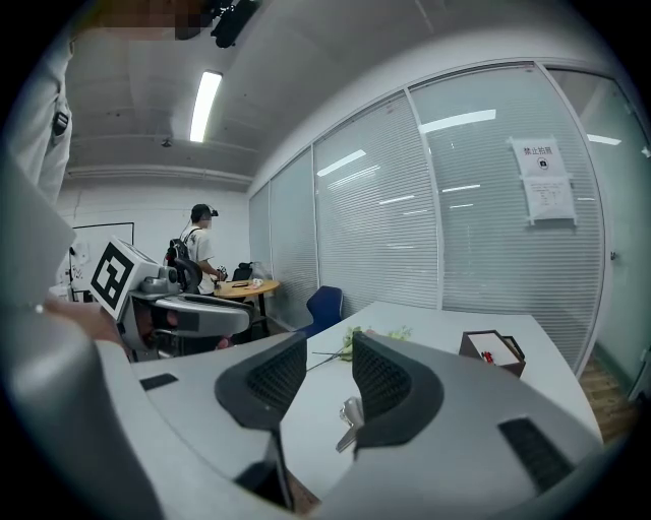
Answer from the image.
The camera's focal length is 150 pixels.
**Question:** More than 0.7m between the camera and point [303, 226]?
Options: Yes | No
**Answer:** Yes

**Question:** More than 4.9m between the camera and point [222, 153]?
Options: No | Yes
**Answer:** No

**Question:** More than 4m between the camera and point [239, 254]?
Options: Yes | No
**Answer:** No

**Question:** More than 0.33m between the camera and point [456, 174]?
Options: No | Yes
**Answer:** Yes

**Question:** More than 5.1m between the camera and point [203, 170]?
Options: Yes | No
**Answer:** No

